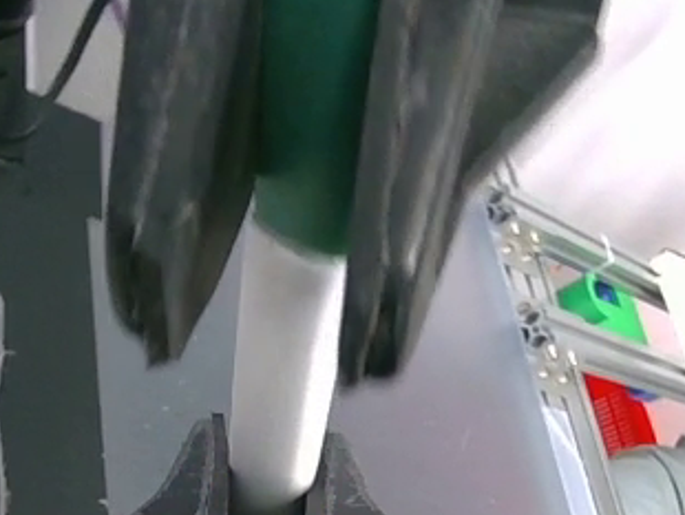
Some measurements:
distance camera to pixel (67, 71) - 0.45 metres
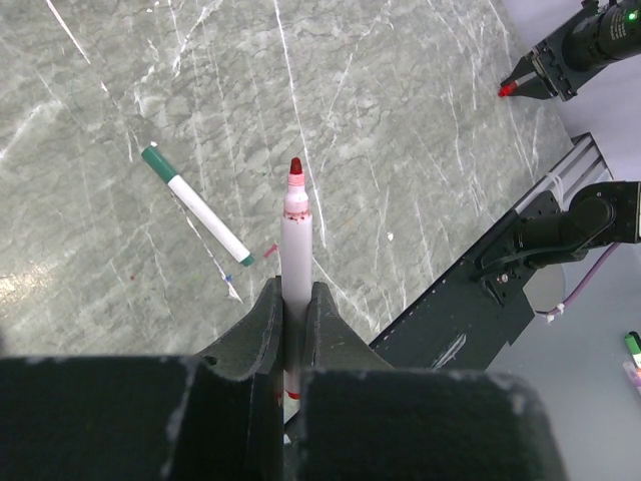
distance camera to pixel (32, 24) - 0.29 metres
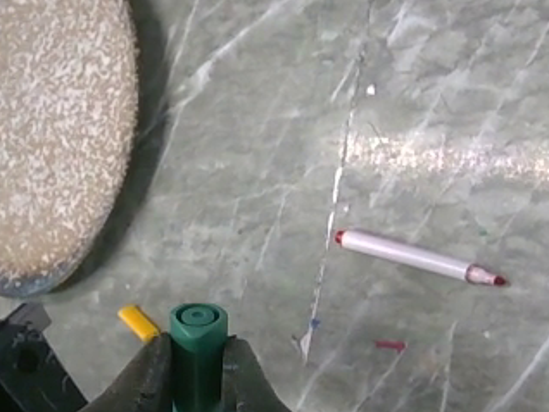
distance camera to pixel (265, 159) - 0.40 metres
